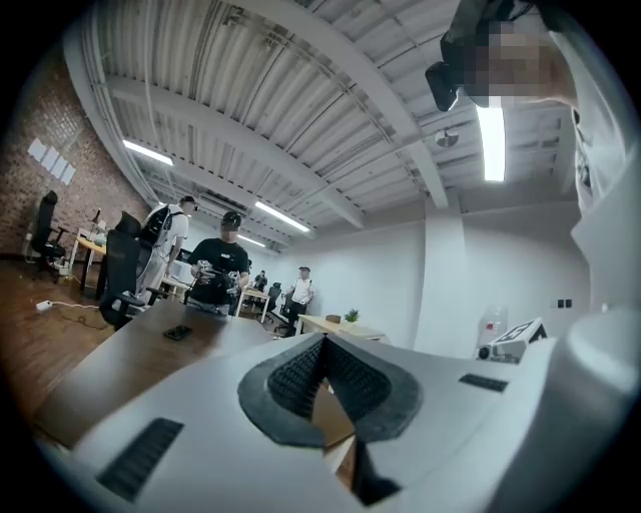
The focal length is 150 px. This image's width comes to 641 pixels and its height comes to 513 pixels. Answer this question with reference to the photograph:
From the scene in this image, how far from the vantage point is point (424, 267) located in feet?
6.490

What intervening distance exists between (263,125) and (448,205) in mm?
2759

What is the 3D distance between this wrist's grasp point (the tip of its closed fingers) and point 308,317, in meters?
2.359

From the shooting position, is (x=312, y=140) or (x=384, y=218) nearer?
(x=312, y=140)

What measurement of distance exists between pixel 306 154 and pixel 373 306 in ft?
8.612

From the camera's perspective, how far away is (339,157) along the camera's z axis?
1.934 meters

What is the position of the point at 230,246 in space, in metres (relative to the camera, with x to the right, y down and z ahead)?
(-0.787, -0.087, 1.188)

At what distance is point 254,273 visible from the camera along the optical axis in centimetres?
509.4

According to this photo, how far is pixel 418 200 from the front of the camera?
90.53 inches

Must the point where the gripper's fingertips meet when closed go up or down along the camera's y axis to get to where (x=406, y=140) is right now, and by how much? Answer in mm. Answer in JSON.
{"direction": "up", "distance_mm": 1195}

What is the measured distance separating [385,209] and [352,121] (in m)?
1.768

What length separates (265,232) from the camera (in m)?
4.974

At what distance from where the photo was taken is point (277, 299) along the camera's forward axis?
15.161 feet

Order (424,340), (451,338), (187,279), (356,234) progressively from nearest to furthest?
(451,338)
(424,340)
(187,279)
(356,234)

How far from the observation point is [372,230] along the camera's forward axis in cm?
287.2

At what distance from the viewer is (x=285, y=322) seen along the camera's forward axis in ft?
13.007

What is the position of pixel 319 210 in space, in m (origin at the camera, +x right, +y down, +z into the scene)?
(-0.051, -1.071, 3.414)

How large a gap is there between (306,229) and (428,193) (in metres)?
2.327

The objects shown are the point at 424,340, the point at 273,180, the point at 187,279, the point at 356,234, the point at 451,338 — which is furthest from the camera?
the point at 356,234

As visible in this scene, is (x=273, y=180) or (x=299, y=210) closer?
(x=273, y=180)

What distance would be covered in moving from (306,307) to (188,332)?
10.544 ft

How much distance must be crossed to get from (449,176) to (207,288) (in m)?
3.075

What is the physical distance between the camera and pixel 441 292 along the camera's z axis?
1547 millimetres

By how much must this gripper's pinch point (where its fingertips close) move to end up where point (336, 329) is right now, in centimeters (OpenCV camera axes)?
(16.7, 86.0, 169.0)

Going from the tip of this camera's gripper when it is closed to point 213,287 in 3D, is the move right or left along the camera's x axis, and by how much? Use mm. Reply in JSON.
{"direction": "left", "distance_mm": 845}

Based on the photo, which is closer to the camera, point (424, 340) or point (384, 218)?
point (424, 340)

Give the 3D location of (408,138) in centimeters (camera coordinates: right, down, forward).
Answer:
(83.2, -114.7, 112.5)
